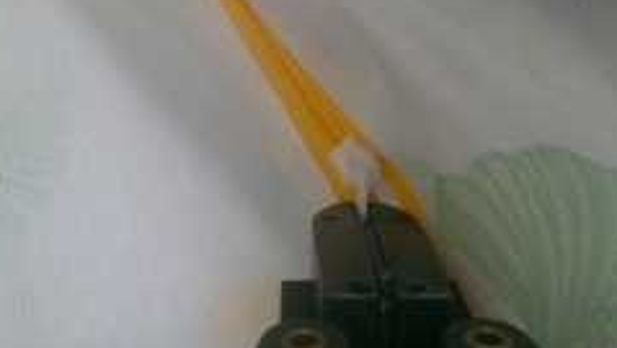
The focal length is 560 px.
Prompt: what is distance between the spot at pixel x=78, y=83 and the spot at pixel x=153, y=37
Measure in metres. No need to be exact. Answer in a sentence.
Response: The direct distance between the spot at pixel x=78, y=83 and the spot at pixel x=153, y=37 works out to 0.02 meters.

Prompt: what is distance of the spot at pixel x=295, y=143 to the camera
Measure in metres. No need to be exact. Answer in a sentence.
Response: The spot at pixel x=295, y=143 has a depth from the camera of 0.13 meters.

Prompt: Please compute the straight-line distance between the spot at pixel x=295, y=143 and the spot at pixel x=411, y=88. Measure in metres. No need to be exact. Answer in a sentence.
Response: The Euclidean distance from the spot at pixel x=295, y=143 to the spot at pixel x=411, y=88 measures 0.03 meters.

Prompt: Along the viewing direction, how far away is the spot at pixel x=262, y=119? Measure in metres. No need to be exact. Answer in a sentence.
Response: The camera is separated from the spot at pixel x=262, y=119 by 0.13 meters.

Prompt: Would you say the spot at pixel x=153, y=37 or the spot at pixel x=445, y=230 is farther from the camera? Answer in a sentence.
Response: Of the two, the spot at pixel x=153, y=37 and the spot at pixel x=445, y=230, the farther is the spot at pixel x=153, y=37.

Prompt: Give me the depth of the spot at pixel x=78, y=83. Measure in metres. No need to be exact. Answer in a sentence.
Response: The camera depth at the spot at pixel x=78, y=83 is 0.14 meters.

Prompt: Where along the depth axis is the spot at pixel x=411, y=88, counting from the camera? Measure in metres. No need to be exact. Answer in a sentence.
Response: The z-distance from the camera to the spot at pixel x=411, y=88 is 0.13 meters.

